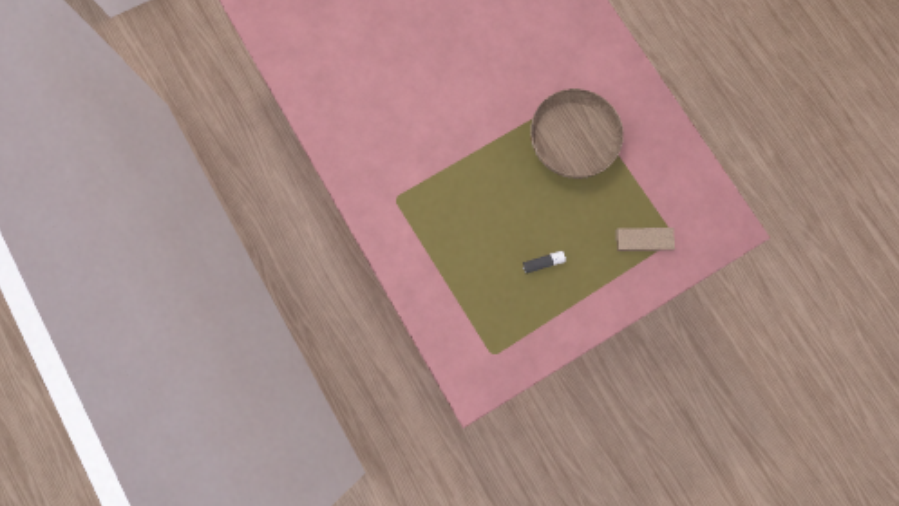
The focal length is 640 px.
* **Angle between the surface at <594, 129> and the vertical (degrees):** 90
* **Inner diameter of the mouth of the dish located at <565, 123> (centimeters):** 14.6
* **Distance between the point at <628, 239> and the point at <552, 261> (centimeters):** 12.8
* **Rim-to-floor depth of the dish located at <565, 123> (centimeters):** 3.0
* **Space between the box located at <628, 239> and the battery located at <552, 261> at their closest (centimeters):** 8.7
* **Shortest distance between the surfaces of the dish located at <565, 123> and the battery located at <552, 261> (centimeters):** 11.7
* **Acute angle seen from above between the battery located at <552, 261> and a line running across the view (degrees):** 17
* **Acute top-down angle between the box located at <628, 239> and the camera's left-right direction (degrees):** 0
